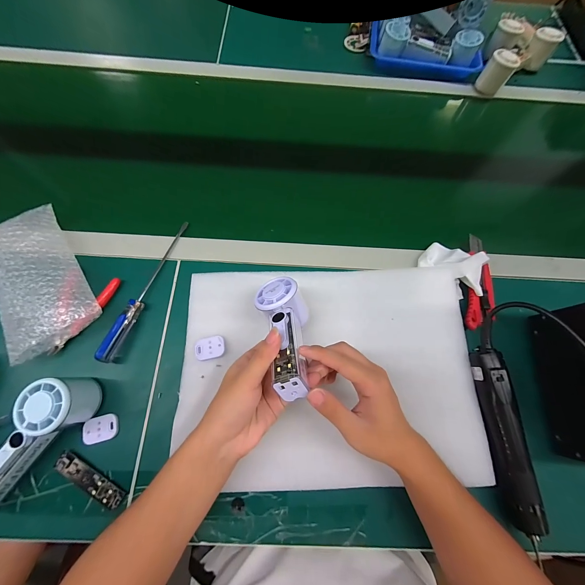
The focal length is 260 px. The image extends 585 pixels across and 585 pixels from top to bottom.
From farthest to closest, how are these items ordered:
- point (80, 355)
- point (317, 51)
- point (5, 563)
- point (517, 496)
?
point (317, 51) → point (5, 563) → point (80, 355) → point (517, 496)

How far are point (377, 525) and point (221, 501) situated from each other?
0.185 m

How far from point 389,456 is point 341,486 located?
116 millimetres

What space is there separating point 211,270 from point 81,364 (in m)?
0.214

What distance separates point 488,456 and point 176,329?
43.2 centimetres

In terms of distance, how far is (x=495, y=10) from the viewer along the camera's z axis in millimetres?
682

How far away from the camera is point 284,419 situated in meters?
0.334

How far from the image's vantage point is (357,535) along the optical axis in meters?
0.299

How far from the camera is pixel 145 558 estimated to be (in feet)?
0.783

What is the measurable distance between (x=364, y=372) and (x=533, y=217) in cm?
161.4

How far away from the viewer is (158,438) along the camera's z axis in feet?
1.050

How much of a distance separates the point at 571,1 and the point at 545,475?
120.4cm

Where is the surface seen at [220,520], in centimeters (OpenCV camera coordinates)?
(-8.4, 26.5, 30.1)

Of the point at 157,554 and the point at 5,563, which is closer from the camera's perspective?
the point at 157,554

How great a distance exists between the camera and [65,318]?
328 mm

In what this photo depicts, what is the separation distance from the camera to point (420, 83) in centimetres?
66.1

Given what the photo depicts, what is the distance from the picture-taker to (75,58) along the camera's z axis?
73.9cm

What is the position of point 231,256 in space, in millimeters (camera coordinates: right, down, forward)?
(-97, -58, 416)

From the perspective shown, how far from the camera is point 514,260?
51.0cm

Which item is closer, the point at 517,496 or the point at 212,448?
the point at 212,448

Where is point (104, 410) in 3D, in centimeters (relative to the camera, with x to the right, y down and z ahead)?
(-24.1, 15.1, 33.1)

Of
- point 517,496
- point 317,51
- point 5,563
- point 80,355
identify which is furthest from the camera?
point 317,51

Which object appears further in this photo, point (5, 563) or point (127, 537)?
point (5, 563)
